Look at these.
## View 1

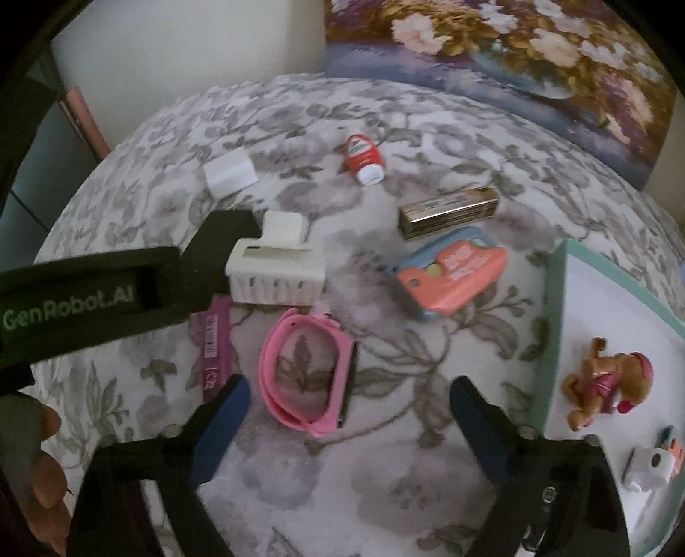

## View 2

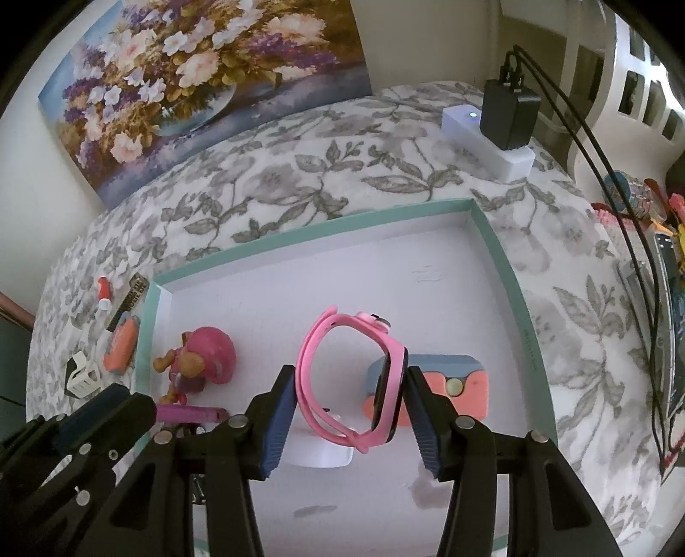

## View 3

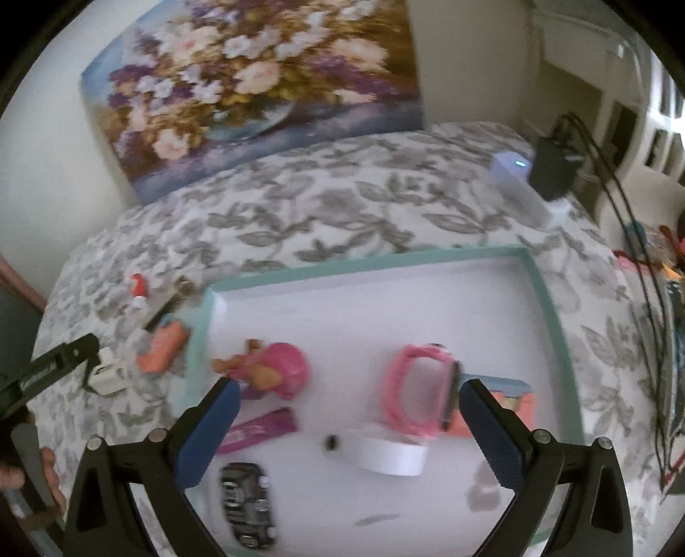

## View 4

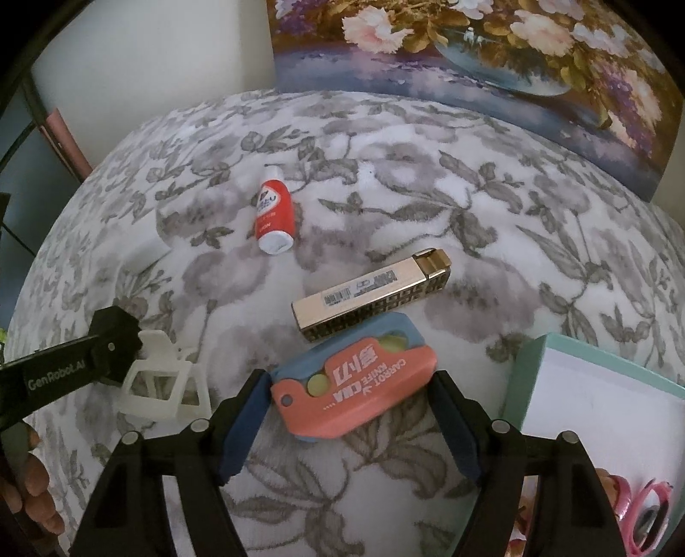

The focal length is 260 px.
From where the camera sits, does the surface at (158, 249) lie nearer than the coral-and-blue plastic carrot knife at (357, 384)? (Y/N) N
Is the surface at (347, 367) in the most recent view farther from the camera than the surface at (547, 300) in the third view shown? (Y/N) N
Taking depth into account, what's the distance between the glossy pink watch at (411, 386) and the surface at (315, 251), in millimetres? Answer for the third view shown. Approx. 158 mm
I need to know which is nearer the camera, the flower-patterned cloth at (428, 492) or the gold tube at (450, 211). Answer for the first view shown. The flower-patterned cloth
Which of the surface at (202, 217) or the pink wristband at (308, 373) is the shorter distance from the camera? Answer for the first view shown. The pink wristband at (308, 373)
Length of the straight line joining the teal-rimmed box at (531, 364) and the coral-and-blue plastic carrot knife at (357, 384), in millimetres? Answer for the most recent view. Approx. 79 mm
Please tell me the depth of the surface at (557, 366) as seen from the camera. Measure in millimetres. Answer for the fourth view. Approx. 109 mm
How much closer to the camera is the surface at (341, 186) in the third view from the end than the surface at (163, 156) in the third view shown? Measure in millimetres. 117 mm
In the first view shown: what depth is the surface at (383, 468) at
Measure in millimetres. Approx. 115 mm
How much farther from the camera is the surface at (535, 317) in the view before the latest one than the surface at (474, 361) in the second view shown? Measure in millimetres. 43 mm
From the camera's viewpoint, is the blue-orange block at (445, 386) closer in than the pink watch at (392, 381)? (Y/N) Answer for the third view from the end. N
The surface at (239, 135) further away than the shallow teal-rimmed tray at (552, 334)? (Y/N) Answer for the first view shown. Y
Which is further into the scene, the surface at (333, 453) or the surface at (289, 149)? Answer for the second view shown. The surface at (289, 149)
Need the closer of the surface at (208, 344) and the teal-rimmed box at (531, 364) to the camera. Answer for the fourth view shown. The teal-rimmed box at (531, 364)
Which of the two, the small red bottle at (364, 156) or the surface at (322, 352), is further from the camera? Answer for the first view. The small red bottle at (364, 156)
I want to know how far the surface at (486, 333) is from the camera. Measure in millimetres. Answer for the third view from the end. Approx. 159 mm
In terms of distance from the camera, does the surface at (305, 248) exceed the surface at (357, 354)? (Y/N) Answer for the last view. Y
